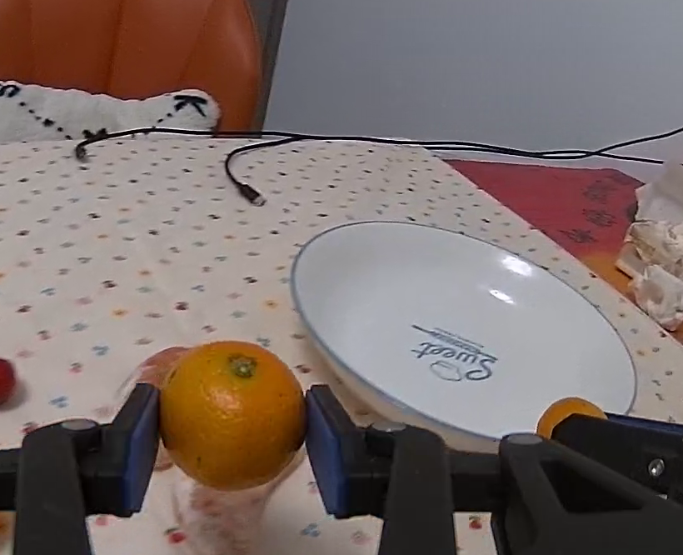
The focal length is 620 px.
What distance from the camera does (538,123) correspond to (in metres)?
1.147

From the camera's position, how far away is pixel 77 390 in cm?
26.3

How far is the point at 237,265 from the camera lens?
0.399m

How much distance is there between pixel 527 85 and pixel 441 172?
24.12 inches

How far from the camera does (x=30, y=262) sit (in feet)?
1.116

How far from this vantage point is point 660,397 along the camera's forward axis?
386mm

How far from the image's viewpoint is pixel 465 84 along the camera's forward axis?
50.68 inches

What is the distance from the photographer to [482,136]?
126.8cm

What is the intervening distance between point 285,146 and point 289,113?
1297 millimetres

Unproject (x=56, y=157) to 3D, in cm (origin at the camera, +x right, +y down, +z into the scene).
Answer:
(-23.9, -10.1, 47.9)

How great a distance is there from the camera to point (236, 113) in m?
0.876

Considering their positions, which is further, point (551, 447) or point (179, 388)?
point (179, 388)

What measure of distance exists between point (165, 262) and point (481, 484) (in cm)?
31.3

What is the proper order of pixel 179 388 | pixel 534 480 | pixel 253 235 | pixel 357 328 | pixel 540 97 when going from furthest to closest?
pixel 540 97 → pixel 253 235 → pixel 357 328 → pixel 179 388 → pixel 534 480

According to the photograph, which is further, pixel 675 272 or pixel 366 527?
pixel 675 272

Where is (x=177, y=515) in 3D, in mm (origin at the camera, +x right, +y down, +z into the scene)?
(-60, 92, 221)

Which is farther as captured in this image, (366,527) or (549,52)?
(549,52)

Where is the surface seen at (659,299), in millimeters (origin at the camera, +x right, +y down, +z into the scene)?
(279, 21, 490)

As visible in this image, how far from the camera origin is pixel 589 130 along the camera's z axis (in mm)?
1051

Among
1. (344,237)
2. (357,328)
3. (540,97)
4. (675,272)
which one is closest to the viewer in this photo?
(357,328)

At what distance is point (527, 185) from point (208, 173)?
40.2cm

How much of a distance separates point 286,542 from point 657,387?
300mm

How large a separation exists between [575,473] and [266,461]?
0.075 m
